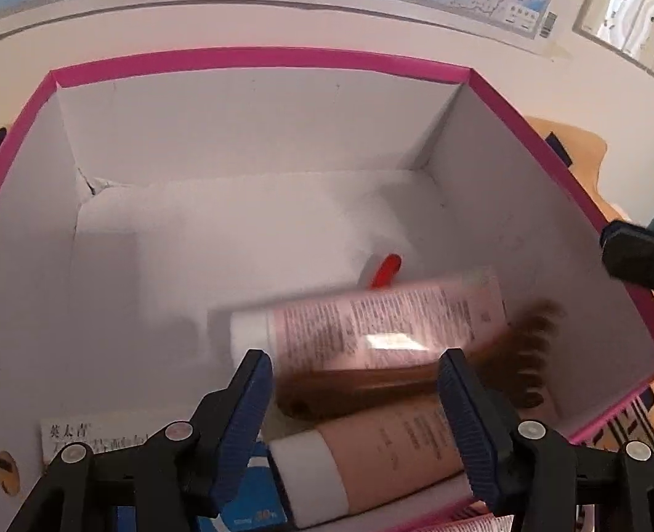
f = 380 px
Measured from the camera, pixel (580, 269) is 0.18 metres away.
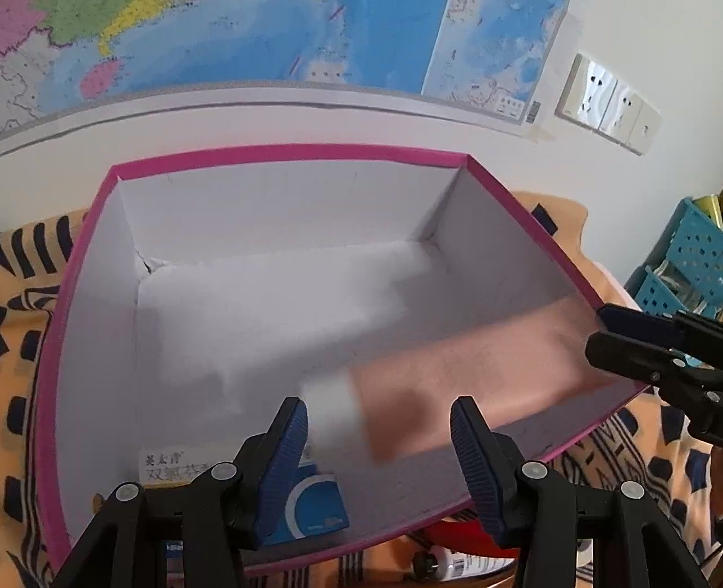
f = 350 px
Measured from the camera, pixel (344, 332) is 0.26 metres away.
